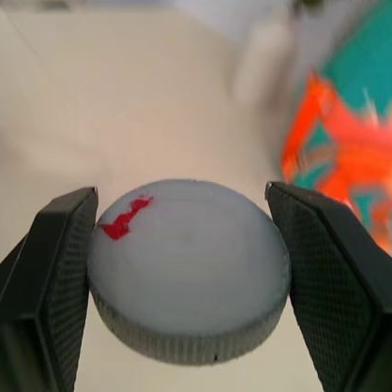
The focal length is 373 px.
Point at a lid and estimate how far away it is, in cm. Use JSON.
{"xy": [188, 265], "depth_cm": 7.9}
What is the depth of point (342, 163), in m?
0.390
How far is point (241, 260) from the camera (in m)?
0.081
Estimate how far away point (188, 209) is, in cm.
9.4
